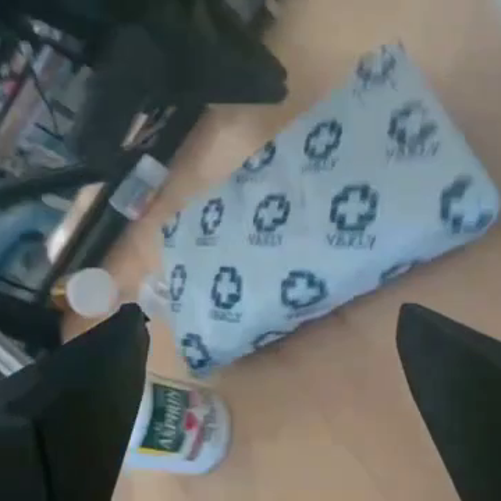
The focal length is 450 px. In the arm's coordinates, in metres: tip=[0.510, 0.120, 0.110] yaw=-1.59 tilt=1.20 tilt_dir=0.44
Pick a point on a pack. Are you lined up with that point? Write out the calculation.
Pack: pixel (333, 251)
Going straight down, the gripper lands at: (492, 414)
Error right in the picture: about -0.032 m
Error up in the picture: about 0.073 m
Picture right, in the arm's axes = (cos(yaw), sin(yaw)) = (cos(-1.59), sin(-1.59)) = (-0.019, -1.000)
Picture up, in the arm's axes = (-sin(yaw), cos(yaw)) = (1.000, -0.019)
Move = error right * picture right + error up * picture up = -0.032 * (-0.019, -1.000) + 0.073 * (1.000, -0.019) = (0.074, 0.031) m
New position = tip + move = (0.510, 0.120) + (0.074, 0.031) = (0.584, 0.151) m
Length of the move = sqrt(0.074^2 + 0.031^2) = 0.080 m
Lined up (within 0.02 m)? 0.080 >= 0.02, so no
